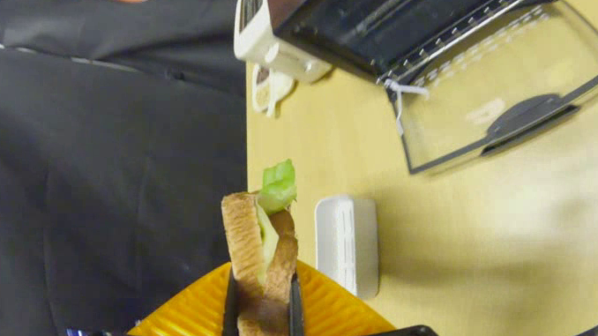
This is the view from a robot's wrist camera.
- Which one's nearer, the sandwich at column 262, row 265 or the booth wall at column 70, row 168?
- the sandwich
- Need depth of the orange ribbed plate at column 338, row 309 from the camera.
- 9.7 cm
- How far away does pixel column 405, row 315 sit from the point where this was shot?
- 27.0 cm
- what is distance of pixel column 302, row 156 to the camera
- 48.5 cm
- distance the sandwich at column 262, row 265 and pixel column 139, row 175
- 76.3 cm
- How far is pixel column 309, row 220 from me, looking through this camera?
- 44.1 cm
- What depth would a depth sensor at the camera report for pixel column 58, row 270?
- 55.2 cm
